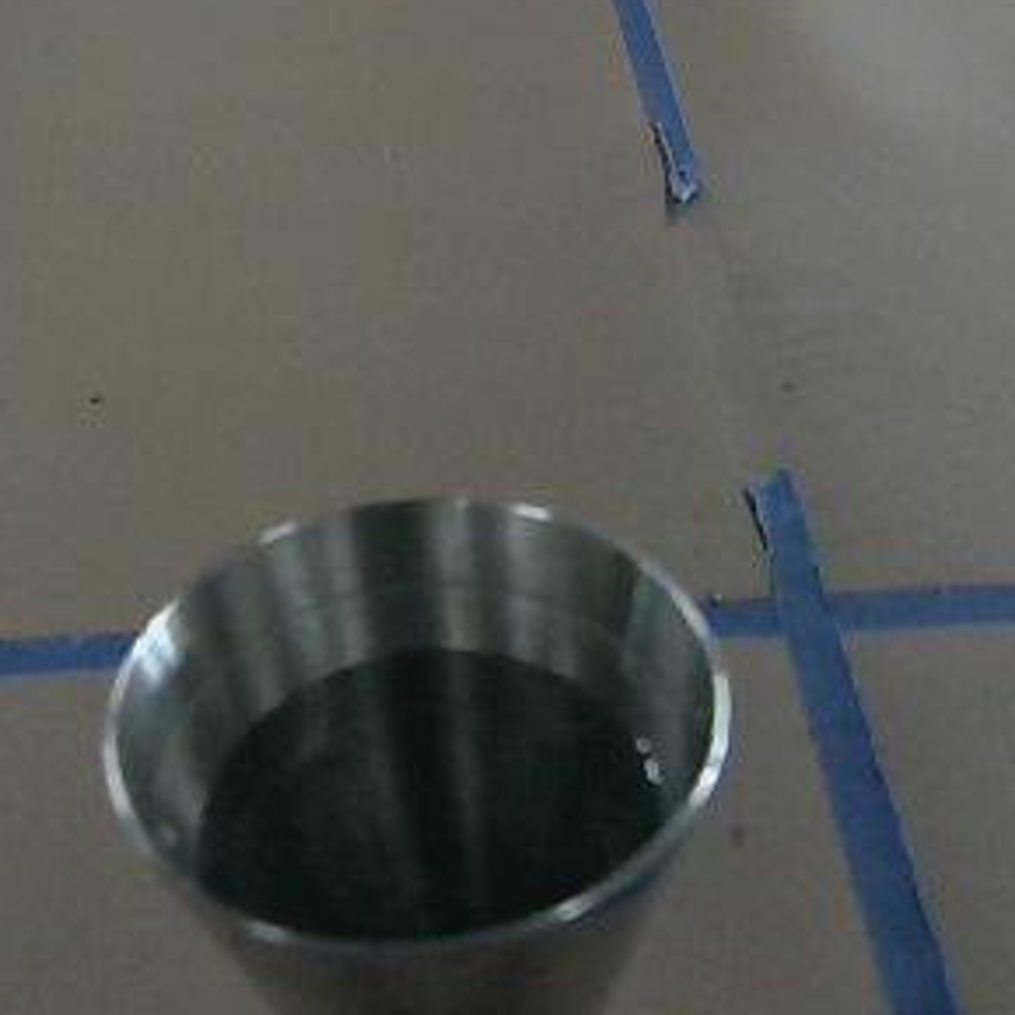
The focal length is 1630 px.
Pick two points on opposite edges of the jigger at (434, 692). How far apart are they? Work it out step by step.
Physical span ≈ 4.6 cm
Opposite edges: (280, 1012), (525, 504)
Span in pixels = √((525 - 280)² + (1012 - 504)²) = 564 px
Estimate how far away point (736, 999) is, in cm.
23.3
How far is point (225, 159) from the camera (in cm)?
47.2
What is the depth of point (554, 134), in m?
0.468
